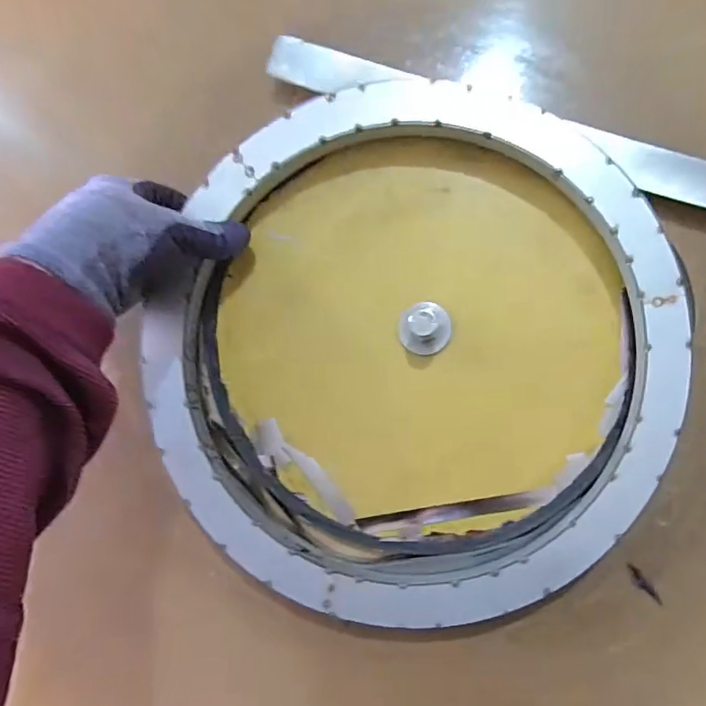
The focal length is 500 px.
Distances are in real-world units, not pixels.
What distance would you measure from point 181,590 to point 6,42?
43.6 centimetres

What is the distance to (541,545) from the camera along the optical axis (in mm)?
310

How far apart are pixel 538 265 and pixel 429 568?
223 mm

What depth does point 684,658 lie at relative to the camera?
0.31m

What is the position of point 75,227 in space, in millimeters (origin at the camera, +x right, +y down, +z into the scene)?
(-137, -62, 286)

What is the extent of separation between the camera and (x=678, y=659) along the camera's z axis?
0.31 meters

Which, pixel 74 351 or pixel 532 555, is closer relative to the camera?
pixel 74 351

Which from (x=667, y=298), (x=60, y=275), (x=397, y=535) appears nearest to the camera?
(x=60, y=275)

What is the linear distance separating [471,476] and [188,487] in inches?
7.61

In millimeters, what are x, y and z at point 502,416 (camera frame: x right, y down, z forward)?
(109, 46, 347)

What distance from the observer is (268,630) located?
38.9cm

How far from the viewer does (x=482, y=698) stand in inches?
13.35

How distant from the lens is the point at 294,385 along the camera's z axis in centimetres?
37.3

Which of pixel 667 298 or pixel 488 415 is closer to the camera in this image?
pixel 667 298

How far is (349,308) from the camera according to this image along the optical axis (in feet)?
1.21

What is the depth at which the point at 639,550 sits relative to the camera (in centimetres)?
32.3

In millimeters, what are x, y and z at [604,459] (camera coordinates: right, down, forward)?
(171, 73, 318)

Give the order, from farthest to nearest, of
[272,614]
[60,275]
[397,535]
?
[272,614]
[397,535]
[60,275]

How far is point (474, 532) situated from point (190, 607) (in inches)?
8.94

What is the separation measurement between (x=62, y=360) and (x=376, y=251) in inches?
7.87

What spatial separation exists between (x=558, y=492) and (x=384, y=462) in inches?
4.87

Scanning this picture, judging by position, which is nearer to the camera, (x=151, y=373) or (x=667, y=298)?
(x=667, y=298)

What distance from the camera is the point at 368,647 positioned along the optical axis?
36.8 cm
